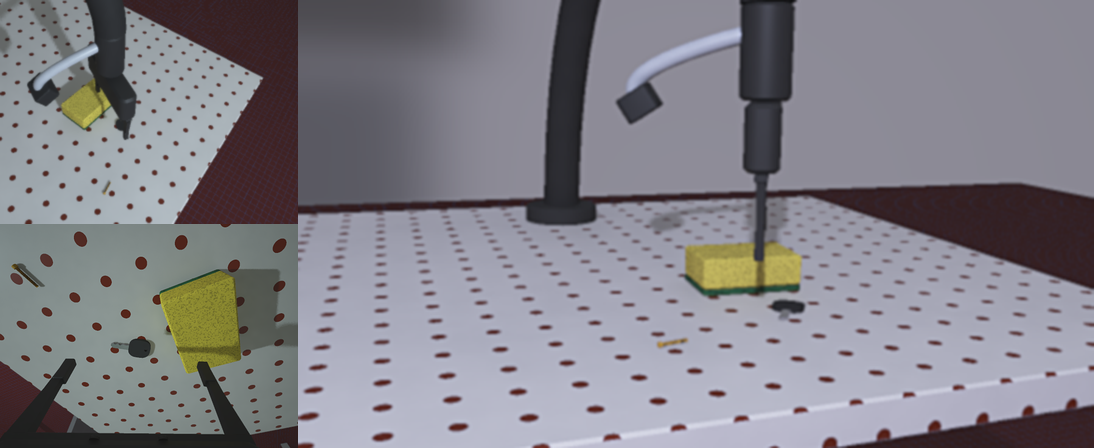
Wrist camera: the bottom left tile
Along the viewing direction, how far away is point (x=260, y=404)? I need it in cm. Just the number. -> 26.7
What depth would a depth sensor at the camera report for point (x=185, y=266)? I need it in cm. Just the number. -> 14.3
Guess how far the key at (x=135, y=347) is from the lens. I need it in cm. Just the number. -> 19.3
Which is nearer to the camera, would you say: the sponge at (x=204, y=320) or point (x=4, y=396)? -> sponge at (x=204, y=320)
which one closer to camera, point (x=12, y=409) or the bolt at (x=20, y=271)? -> bolt at (x=20, y=271)
please estimate depth for point (x=73, y=283)
I need it in cm. Just the number. -> 15.2
